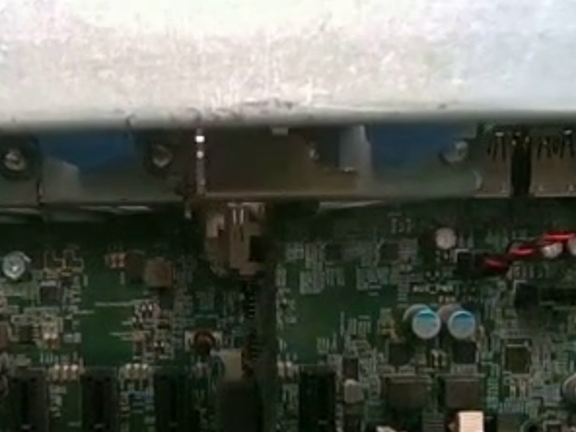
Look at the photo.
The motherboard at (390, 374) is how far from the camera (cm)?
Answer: Roughly 22.1 centimeters
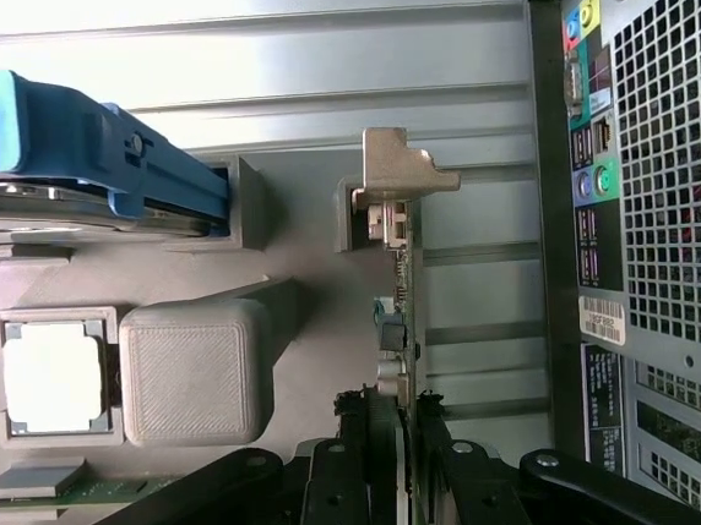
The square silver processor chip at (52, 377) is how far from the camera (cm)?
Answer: Roughly 22.1 centimeters
